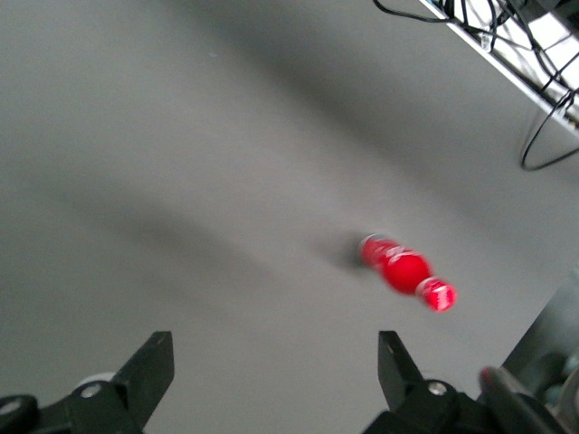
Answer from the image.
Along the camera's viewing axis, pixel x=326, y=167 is 49 cm out.
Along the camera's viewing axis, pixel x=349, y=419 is 55 cm out.
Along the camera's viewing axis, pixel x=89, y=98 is 43 cm out.
